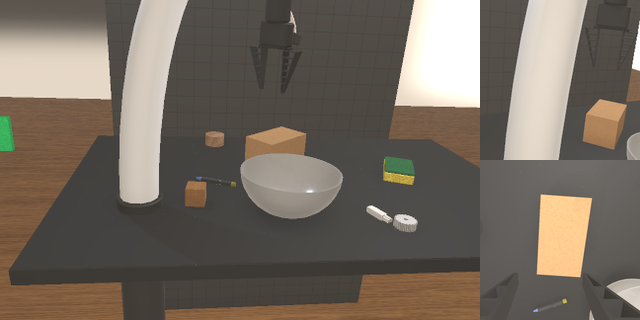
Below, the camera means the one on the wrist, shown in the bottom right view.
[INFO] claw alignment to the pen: Right: 0.2 cm, then down: 18.5 cm.
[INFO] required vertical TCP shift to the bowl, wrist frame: Down: 15.6 cm.
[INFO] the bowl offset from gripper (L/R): Right: 21.9 cm.
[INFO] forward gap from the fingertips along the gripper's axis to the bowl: 18.2 cm.
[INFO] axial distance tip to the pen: 17.7 cm.
